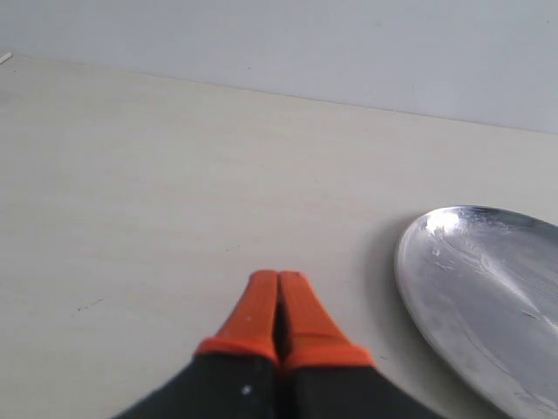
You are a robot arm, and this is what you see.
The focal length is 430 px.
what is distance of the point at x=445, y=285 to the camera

around 357 millimetres

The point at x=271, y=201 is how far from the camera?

around 426 millimetres

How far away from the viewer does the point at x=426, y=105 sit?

around 654 millimetres

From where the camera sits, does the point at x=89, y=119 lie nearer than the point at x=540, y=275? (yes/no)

no

